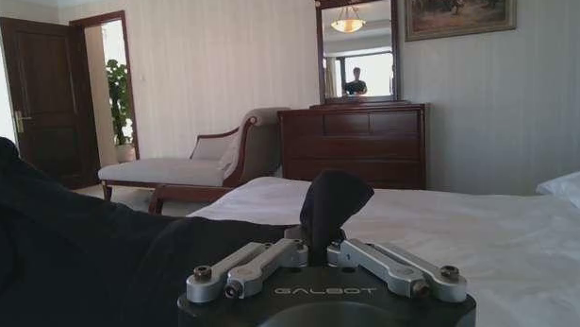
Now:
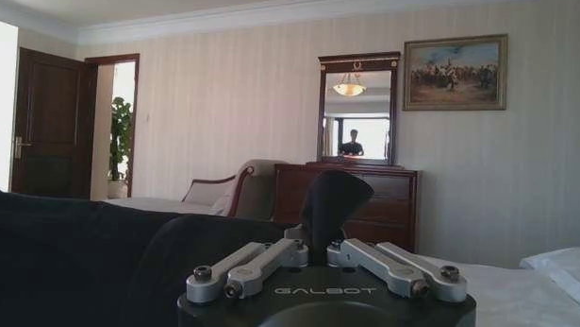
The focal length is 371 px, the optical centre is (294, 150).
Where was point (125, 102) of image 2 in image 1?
[119, 64]
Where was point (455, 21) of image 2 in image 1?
out of view
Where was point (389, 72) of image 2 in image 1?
[388, 1]
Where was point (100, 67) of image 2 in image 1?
[86, 29]
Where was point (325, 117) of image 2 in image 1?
[325, 58]
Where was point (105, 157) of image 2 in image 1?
[108, 122]
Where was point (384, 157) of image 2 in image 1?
[389, 93]
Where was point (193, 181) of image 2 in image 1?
[198, 138]
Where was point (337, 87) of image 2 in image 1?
[335, 24]
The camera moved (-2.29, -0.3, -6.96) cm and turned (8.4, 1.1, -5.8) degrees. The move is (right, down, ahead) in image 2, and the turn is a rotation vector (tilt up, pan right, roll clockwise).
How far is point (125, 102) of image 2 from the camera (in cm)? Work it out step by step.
In image 1: (119, 64)
Lens distortion: small
Without the rotation = (119, 64) rotated by (-8.4, -1.1, 5.8) degrees = (122, 102)
Parallax in x = 122 - 125 = -3 px, too small to triangulate
Depth ≈ 473.2 cm
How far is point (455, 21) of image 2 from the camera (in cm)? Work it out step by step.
In image 1: out of view, so can't triangulate
Depth ≈ 307.9 cm
